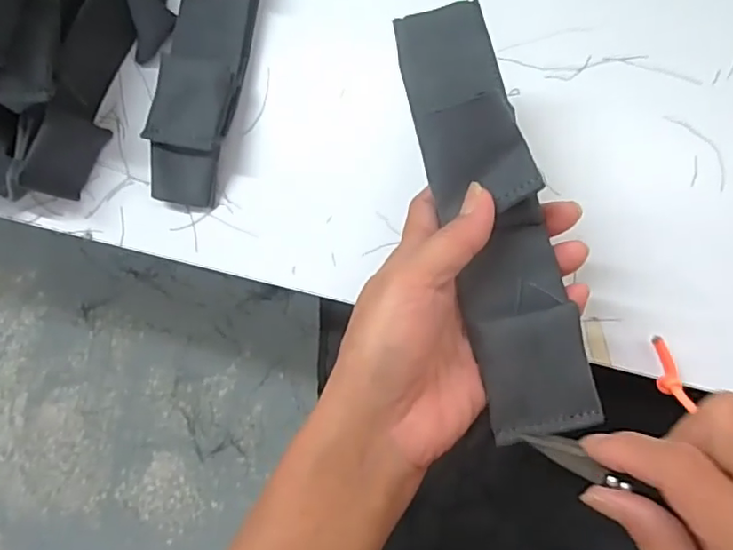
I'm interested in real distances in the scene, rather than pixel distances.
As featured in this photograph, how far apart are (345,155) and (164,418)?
1051 millimetres

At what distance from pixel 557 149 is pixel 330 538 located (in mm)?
236

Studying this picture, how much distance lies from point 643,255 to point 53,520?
1454 millimetres

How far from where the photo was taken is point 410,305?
0.21 metres

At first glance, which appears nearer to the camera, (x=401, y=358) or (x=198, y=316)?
(x=401, y=358)

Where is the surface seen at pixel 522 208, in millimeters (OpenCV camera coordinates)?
(70, -30, 255)

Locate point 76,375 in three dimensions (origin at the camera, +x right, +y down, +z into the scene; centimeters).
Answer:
(-62.5, 21.6, 129.4)

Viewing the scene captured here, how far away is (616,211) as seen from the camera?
1.055 feet

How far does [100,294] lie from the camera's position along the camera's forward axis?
1264 millimetres

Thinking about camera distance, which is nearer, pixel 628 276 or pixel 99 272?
pixel 628 276

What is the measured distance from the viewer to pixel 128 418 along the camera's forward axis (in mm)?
1267

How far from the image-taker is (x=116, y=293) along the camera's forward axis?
1.26 metres

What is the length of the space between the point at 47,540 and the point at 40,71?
1.39 meters

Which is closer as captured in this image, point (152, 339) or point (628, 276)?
point (628, 276)

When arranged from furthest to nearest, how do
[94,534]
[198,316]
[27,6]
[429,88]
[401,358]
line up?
[94,534] → [198,316] → [27,6] → [429,88] → [401,358]

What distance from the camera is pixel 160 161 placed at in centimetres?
35.7

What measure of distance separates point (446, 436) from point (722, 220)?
0.21 metres

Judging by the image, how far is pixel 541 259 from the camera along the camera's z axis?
0.25 meters

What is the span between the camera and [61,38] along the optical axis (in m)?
0.34

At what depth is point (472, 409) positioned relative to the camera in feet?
0.77

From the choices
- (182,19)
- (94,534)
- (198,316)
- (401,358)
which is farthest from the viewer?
(94,534)

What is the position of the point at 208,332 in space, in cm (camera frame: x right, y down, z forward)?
(-31.8, 11.6, 119.4)

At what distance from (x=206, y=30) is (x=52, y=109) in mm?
100
